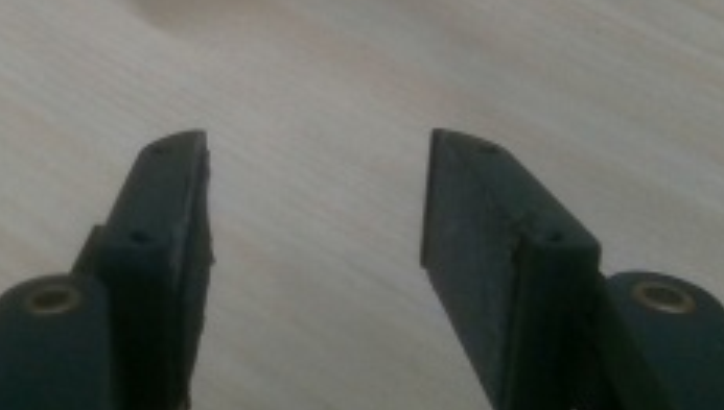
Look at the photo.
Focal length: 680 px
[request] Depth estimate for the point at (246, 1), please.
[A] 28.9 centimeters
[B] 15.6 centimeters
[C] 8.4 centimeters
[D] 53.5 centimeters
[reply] [B]
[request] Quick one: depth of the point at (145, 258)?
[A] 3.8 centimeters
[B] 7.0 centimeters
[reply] [B]
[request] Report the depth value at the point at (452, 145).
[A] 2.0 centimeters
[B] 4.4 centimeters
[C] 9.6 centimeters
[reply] [C]
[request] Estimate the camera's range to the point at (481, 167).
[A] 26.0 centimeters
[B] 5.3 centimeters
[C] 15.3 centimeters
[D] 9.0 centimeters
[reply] [D]
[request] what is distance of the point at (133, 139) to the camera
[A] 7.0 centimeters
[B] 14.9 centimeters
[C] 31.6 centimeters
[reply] [B]
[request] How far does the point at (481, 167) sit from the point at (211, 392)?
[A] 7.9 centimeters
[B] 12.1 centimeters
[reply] [A]
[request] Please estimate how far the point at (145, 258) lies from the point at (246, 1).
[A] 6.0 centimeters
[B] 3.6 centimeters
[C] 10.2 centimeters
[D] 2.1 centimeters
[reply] [C]
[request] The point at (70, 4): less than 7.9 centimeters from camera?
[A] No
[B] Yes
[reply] [A]
